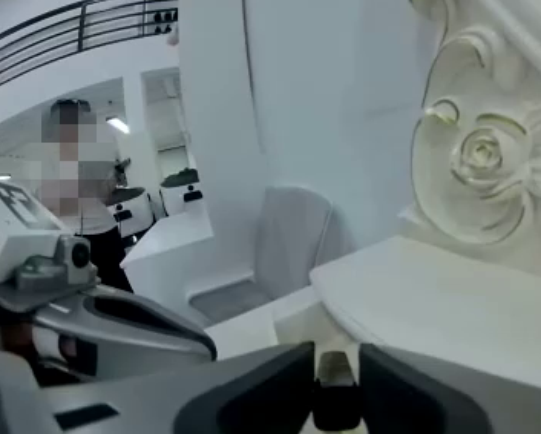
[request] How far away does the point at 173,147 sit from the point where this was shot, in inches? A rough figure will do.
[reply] 141 inches
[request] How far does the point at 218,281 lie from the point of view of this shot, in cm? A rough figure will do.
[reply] 92 centimeters
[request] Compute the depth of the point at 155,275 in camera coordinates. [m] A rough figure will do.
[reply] 0.88 meters
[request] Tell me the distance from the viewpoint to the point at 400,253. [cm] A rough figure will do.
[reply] 21 centimeters
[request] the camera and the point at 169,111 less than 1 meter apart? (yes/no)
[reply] no
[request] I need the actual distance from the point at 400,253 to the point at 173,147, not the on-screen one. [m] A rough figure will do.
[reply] 3.91 meters
